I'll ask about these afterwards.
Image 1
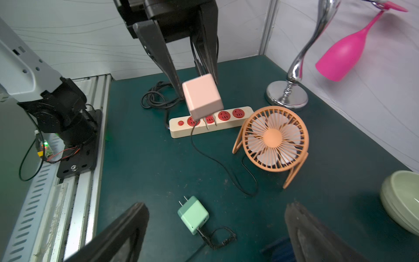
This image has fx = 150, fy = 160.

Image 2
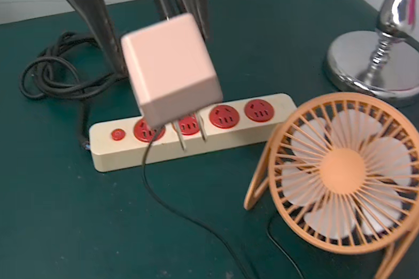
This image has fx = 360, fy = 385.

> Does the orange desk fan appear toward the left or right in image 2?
right
